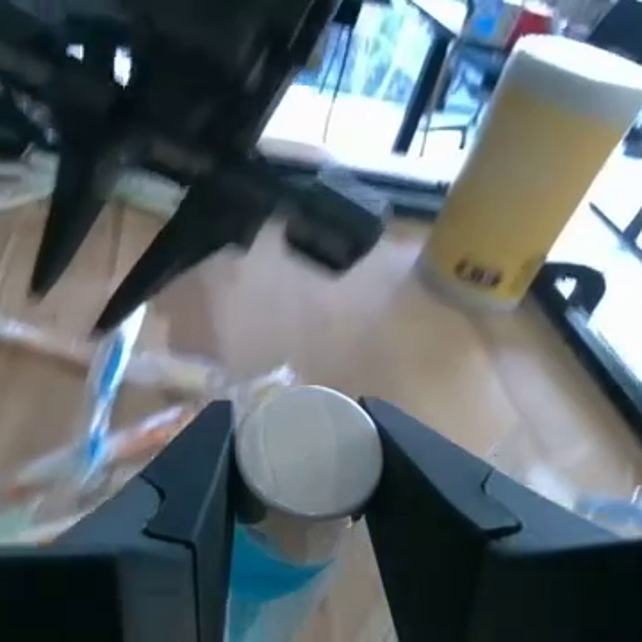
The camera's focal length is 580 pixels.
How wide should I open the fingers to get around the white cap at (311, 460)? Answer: 22 mm
